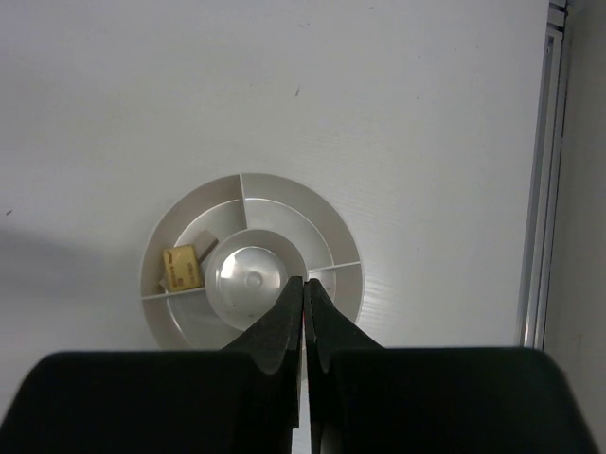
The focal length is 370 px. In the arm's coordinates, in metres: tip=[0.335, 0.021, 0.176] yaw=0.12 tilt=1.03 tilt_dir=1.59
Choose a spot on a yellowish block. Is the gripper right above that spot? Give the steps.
Yellowish block: at (184, 276)
Going straight down, the gripper lands at: (271, 291)
Gap right in the image ≈ -0.064 m
Gap up in the image ≈ 0.010 m
Image right, in the arm's axes = (cos(yaw), sin(yaw)) = (cos(0.12), sin(0.12)) = (0.993, 0.120)
Image up, in the arm's axes = (-sin(yaw), cos(yaw)) = (-0.120, 0.993)
Move = gap right × image right + gap up × image up = -0.064 × (0.993, 0.120) + 0.010 × (-0.120, 0.993) = (-0.065, 0.002) m
Target = tip + move = (0.335, 0.021) + (-0.065, 0.002) = (0.270, 0.023) m
Length of the move = √((-0.065)² + 0.002²) = 0.065 m
Lined up (within 0.02 m)? 0.065 ≥ 0.02, so no
